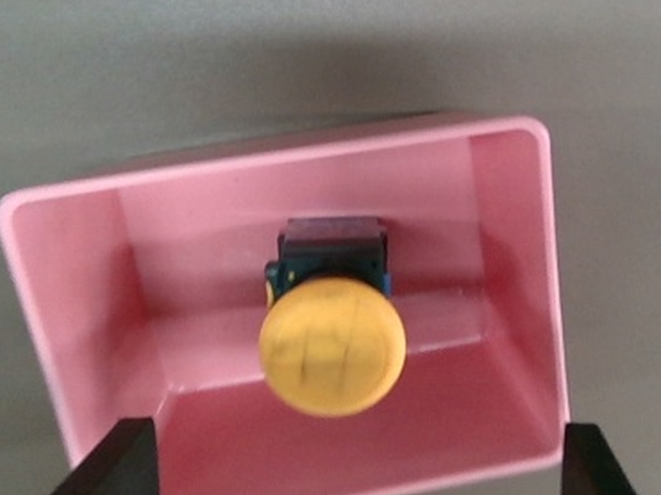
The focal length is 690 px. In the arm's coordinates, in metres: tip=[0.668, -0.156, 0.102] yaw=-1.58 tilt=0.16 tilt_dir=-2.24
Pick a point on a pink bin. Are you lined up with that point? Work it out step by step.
Pink bin: pixel (134, 265)
Where the gripper would land: (360, 397)
Error right in the picture ≈ -0.076 m
Error up in the picture ≈ 0.015 m
Picture right, in the arm's axes = (cos(yaw), sin(yaw)) = (cos(-1.58), sin(-1.58)) = (-0.009, -1.000)
Picture up, in the arm's axes = (-sin(yaw), cos(yaw)) = (1.000, -0.009)
Move = error right × picture right + error up × picture up = -0.076 × (-0.009, -1.000) + 0.015 × (1.000, -0.009) = (0.016, 0.076) m
New position = tip + move = (0.668, -0.156) + (0.016, 0.076) = (0.684, -0.080) m
Distance to move = √(0.016² + 0.076²) = 0.078 m
Lined up (within 0.02 m)? 0.078 ≥ 0.02, so no
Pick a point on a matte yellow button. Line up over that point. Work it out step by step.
Matte yellow button: pixel (333, 342)
Where the gripper would land: (360, 397)
Error right in the picture ≈ -0.007 m
Error up in the picture ≈ 0.016 m
Picture right, in the arm's axes = (cos(yaw), sin(yaw)) = (cos(-1.58), sin(-1.58)) = (-0.009, -1.000)
Picture up, in the arm's axes = (-sin(yaw), cos(yaw)) = (1.000, -0.009)
Move = error right × picture right + error up × picture up = -0.007 × (-0.009, -1.000) + 0.016 × (1.000, -0.009) = (0.016, 0.007) m
New position = tip + move = (0.668, -0.156) + (0.016, 0.007) = (0.684, -0.149) m
Distance to move = √(0.016² + 0.007²) = 0.017 m
Lined up before moving (within 0.02 m)? 0.017 < 0.02, so yes
